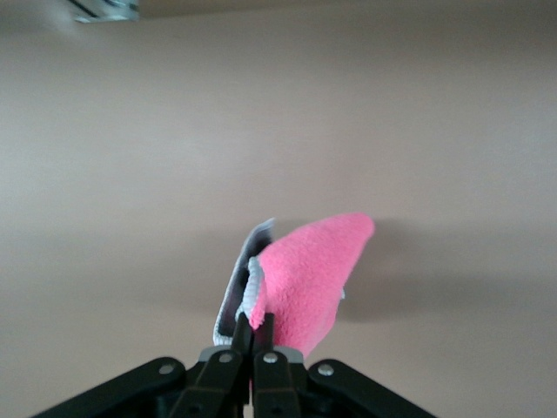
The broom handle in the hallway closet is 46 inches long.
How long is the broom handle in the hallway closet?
The broom handle is 46 inches long.
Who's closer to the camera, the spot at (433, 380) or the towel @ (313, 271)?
The towel @ (313, 271) sits closer.
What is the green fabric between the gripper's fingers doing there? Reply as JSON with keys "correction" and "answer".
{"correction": "The fabric is pink and grey, not green.", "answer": "It is being held between the gripper's fingers."}
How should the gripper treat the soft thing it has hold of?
Keep a gentle but steady pinch on the fabric so it doesn't slip out or snag.
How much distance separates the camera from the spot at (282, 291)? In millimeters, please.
Somewhere near 168 mm.
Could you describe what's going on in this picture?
A black gripper is pinching a folded, fuzzy piece of cloth near the bottom of the view. Behind it is a plain, pale surface with soft shadows, and part of a shiny, clear-looking object shows at the top left edge.
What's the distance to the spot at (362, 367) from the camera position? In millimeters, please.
Estimated at 449 mm.
